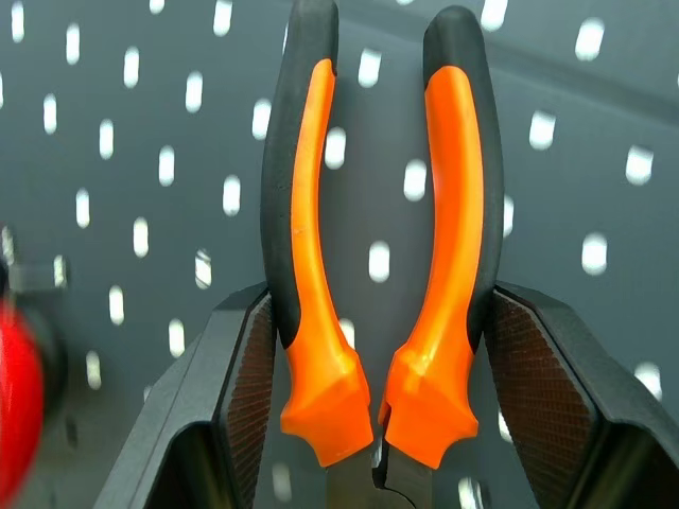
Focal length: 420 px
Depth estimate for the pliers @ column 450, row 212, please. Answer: 9.2 centimeters
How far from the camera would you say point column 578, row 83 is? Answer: 10.4 centimeters
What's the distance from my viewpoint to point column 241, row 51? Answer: 11.6 centimeters
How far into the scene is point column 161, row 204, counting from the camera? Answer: 12.1 centimeters
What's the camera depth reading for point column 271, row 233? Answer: 8.7 centimeters
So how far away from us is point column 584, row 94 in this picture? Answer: 10.4 centimeters
